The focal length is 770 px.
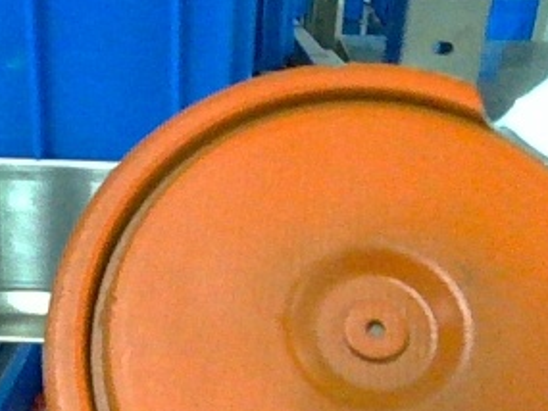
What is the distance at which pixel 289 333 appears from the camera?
0.212ft

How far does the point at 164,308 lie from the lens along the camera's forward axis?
6.4cm

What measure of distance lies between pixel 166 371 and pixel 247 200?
1.6 centimetres

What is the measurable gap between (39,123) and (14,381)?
0.623m

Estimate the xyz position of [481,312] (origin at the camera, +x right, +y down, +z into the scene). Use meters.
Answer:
(0.017, 0.009, 0.066)

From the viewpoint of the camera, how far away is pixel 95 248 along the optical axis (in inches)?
2.52

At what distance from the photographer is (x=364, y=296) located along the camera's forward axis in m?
0.065

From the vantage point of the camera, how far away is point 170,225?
0.065 m

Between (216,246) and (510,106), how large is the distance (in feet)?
2.916

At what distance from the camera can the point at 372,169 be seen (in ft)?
0.219

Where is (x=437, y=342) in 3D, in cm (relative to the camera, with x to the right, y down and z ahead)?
(1.4, 1.2, 6.6)

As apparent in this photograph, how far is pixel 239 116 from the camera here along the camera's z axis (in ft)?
0.219

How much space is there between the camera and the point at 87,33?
13.46 inches

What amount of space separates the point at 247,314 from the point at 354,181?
0.047 feet

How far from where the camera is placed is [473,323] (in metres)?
0.066

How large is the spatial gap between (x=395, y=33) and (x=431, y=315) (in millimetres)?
453

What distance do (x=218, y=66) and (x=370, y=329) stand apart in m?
0.297

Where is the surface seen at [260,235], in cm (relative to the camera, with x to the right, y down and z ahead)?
(-0.1, 0.3, 6.5)
